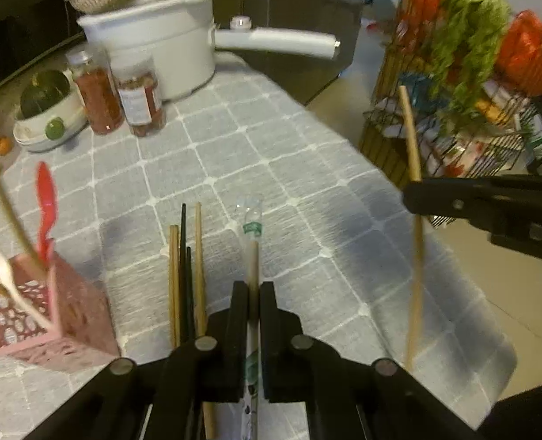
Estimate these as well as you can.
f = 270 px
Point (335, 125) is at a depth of 91 cm.
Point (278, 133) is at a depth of 37 cm.
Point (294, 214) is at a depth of 29 cm.
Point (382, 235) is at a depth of 28 cm.
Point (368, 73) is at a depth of 124 cm.
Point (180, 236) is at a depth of 27 cm.
